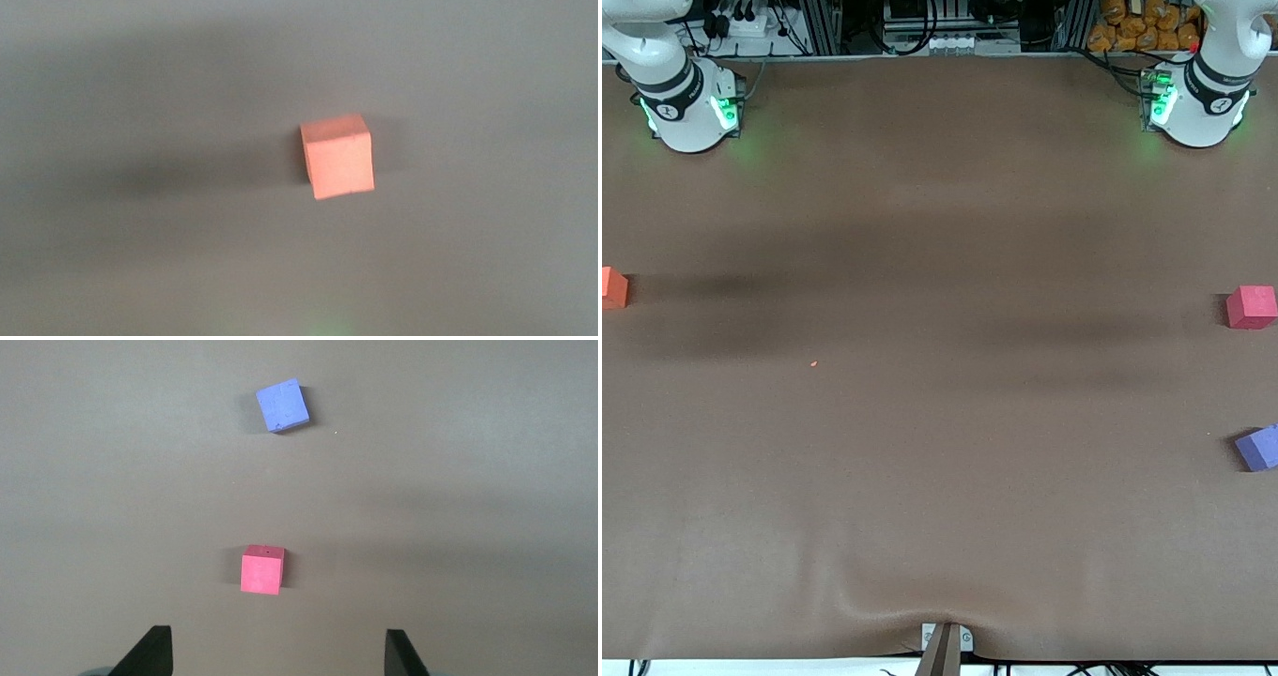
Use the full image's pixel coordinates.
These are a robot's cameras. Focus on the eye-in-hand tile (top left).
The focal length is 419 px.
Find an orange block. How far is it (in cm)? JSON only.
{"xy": [337, 154], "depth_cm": 40.4}
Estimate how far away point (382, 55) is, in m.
0.403
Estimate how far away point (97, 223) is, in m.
0.493
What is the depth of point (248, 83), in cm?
41.2
